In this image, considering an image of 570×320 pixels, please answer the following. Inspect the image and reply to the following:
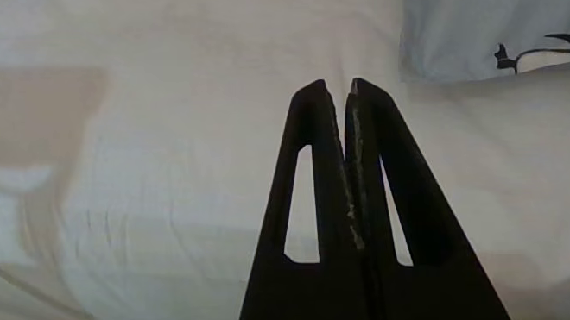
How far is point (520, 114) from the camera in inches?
16.63

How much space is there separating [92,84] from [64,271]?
0.477 ft

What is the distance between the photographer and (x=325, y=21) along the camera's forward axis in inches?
19.10

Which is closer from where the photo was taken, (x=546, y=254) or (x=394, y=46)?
(x=546, y=254)

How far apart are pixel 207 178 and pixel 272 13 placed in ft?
0.57

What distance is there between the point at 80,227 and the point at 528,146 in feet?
1.09

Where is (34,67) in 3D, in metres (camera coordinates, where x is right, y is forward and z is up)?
(-0.205, 0.459, 0.076)

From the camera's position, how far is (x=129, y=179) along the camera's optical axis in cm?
41.1

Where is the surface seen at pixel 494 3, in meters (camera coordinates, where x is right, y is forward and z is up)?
(0.149, 0.386, 0.112)

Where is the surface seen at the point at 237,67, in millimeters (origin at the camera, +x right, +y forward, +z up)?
(-39, 454, 76)

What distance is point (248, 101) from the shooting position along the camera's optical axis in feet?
1.42

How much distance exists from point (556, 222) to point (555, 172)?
3.8 cm

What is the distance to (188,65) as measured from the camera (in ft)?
1.50

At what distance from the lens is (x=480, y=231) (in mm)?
383

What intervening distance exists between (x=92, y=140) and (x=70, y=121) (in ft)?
0.09

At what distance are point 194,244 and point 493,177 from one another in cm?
21.9

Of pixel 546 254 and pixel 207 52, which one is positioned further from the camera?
pixel 207 52

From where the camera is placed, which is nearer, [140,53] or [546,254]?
[546,254]

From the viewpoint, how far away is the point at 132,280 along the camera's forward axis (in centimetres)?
42.4

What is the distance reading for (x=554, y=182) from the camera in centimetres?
39.6

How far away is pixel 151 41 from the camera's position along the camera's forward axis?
1.553 ft
